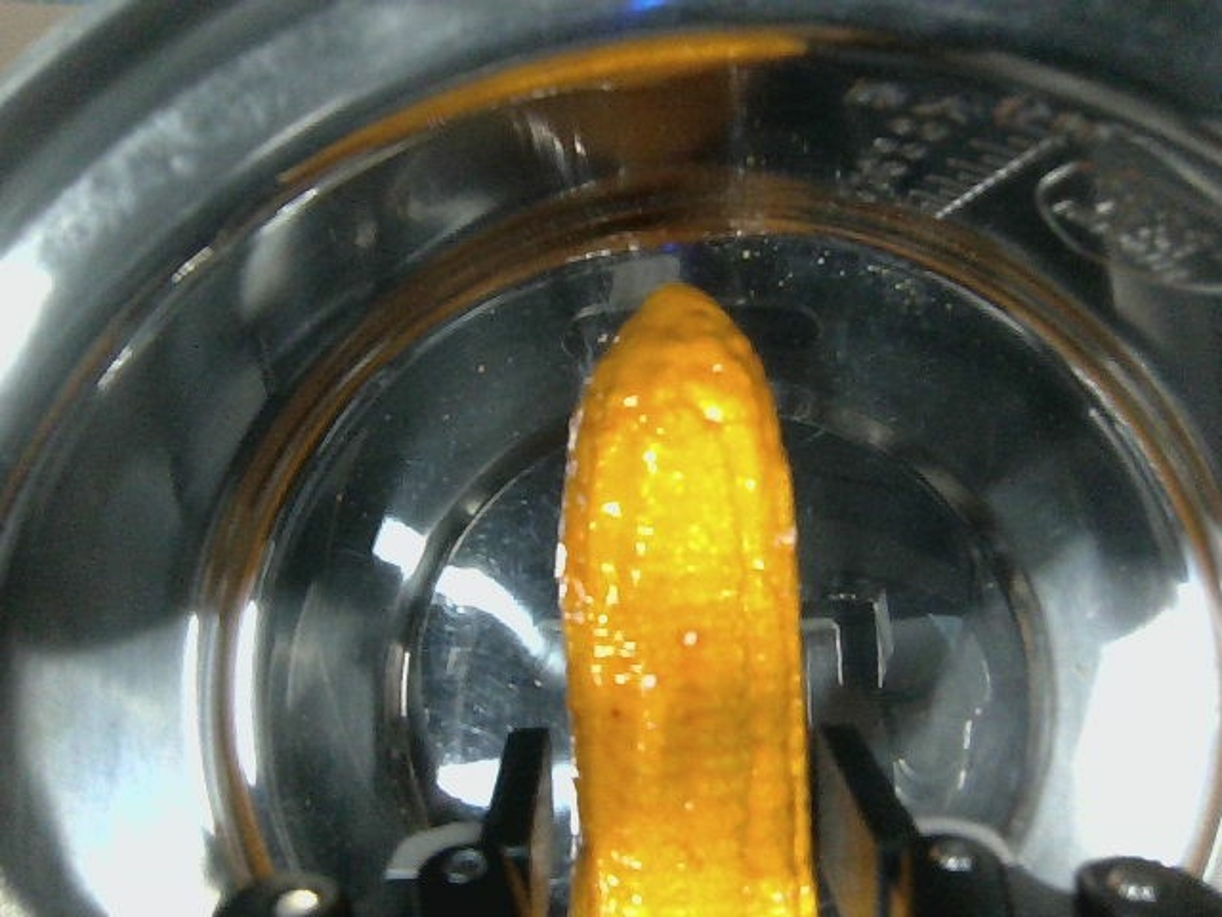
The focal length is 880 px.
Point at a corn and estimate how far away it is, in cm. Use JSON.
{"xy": [676, 568], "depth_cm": 12.5}
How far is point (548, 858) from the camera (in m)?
0.142
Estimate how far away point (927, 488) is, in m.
0.176
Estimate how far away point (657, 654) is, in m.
0.126
